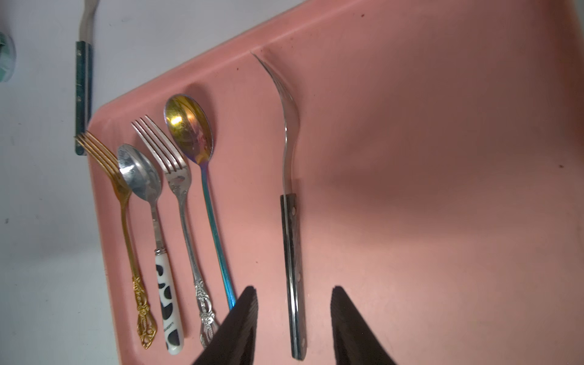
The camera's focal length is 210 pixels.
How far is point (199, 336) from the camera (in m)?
0.191
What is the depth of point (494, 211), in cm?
12.6
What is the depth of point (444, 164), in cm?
13.3
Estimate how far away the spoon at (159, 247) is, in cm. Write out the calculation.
Physical size ≈ 17.2 cm
Endpoints: (132, 146), (183, 337)
Size in the image = √((183 - 132)² + (337 - 146)²) = 198 px
Distance from the camera = focal length × physical size / size in the image = 210 × 17.2 / 198 = 18.2 cm
